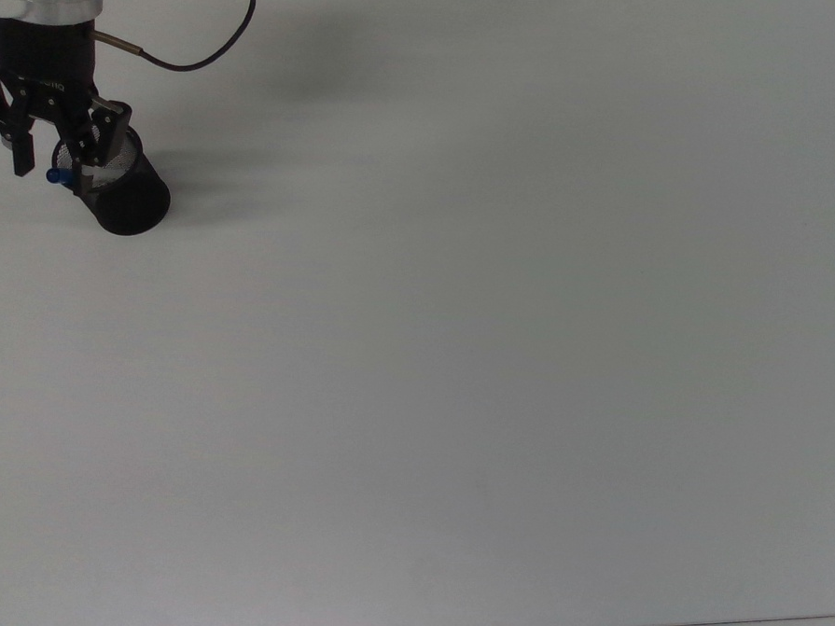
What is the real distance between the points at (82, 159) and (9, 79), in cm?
8.5
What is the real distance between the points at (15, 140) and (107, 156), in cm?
9.0
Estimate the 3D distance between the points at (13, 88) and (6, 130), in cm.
4.7
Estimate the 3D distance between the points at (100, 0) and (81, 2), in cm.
2.6
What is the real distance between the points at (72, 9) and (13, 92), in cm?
11.3
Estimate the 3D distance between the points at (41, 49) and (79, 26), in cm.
4.4
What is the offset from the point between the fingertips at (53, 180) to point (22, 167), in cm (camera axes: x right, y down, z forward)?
-2.3, -1.1, -1.1
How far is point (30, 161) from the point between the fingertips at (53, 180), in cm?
2.8
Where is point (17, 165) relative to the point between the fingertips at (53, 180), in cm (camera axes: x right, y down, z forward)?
-2.4, -1.2, -1.7
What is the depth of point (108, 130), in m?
0.730
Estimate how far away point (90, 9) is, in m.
0.672
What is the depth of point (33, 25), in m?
0.669
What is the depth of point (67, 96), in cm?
71.8
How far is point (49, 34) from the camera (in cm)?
66.7
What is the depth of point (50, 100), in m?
0.714
